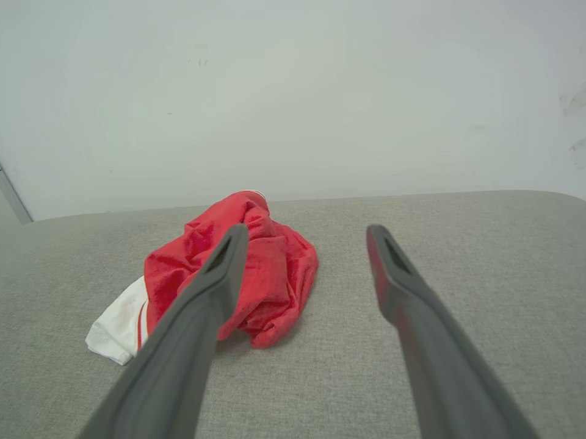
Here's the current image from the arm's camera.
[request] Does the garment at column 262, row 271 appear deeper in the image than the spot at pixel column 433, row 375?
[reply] Yes
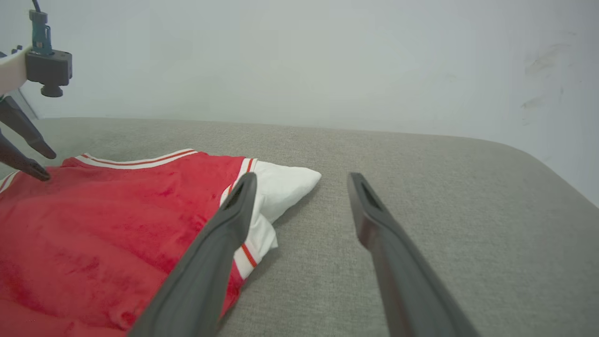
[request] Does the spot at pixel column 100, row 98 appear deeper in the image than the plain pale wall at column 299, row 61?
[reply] Yes
